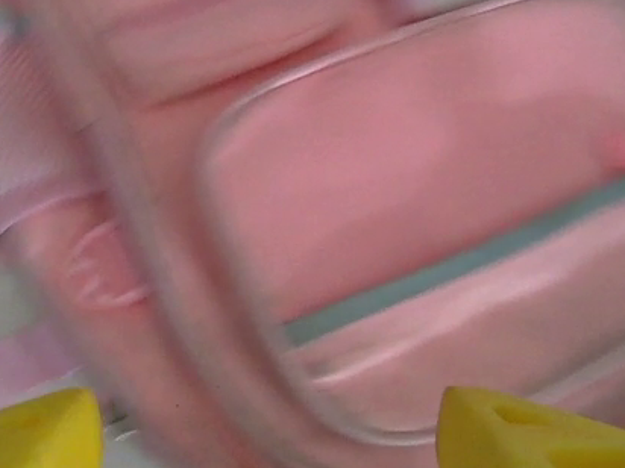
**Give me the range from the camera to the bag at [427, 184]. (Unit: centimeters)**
Around 24.3 centimeters.

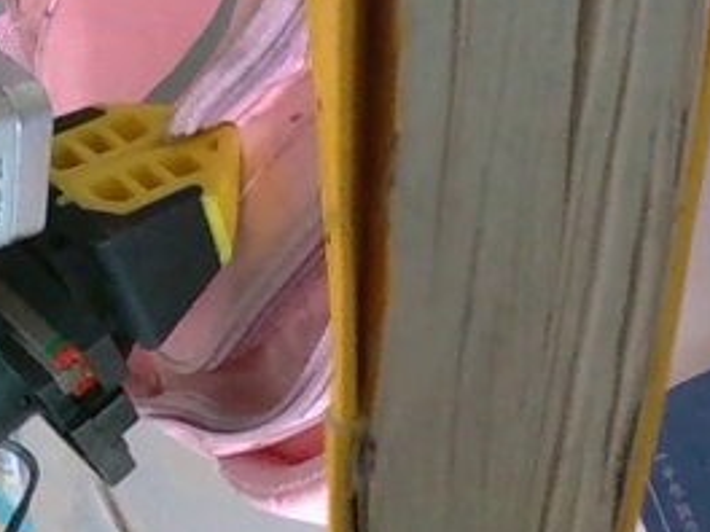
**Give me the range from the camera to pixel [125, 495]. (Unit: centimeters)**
Around 60.4 centimeters.

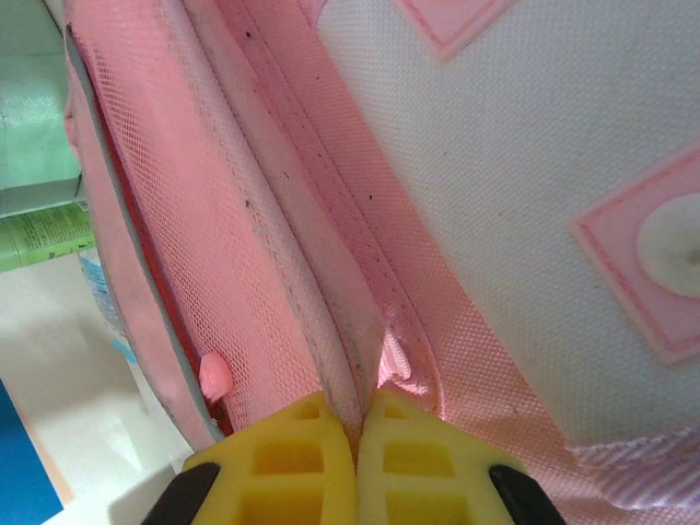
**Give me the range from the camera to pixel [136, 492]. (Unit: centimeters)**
Around 64.4 centimeters.

